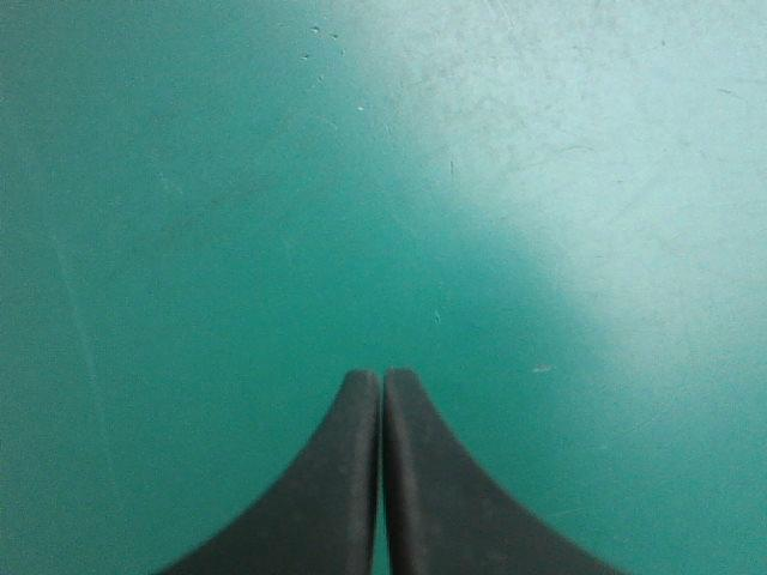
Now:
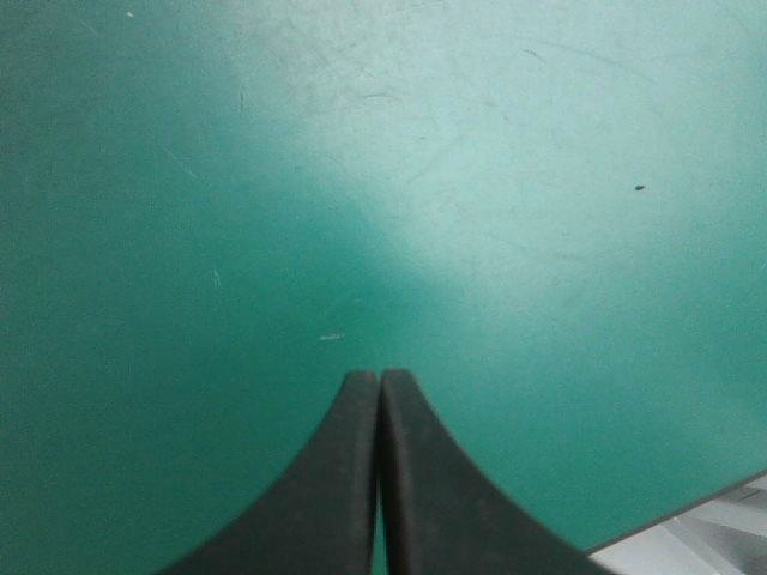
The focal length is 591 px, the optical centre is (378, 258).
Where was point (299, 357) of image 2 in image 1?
[513, 387]
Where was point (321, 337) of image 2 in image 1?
[533, 369]
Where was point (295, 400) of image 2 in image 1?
[512, 427]
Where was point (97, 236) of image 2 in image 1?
[340, 287]
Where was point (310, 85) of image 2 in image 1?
[511, 146]
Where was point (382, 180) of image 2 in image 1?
[583, 222]
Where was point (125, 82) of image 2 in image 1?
[358, 161]
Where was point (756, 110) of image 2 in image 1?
out of view
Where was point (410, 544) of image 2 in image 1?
on the gripper
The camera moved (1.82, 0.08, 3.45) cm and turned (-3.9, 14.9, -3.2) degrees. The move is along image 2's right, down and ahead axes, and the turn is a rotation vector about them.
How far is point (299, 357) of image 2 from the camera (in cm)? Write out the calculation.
Match in image 1: (513, 387)
Lens distortion: small
Without the rotation = (513, 387) rotated by (3.9, -14.9, 3.2) degrees = (350, 346)
Parallax in x = 350 - 299 = 51 px
Pixels from centre = 350 - 378 = -28 px
Depth = (focal length · move right - pixels from centre · move ahead) / parallax = (591 · 1.82 - (-28) · 3.45) / 51 = (1075.62 - (-96.6)) / 51 = 1172.22 / 51 = 23.0 cm
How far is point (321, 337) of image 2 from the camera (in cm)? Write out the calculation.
Match in image 1: (533, 369)
Lens distortion: small
Without the rotation = (533, 369) rotated by (3.9, -14.9, 3.2) degrees = (370, 329)
Parallax in x = 370 - 321 = 49 px
Pixels from centre = 370 - 378 = -8 px
Depth = (focal length · move right - pixels from centre · move ahead) / parallax = (591 · 1.82 - (-8) · 3.45) / 49 = (1075.62 - (-27.6)) / 49 = 1103.22 / 49 = 22.5 cm
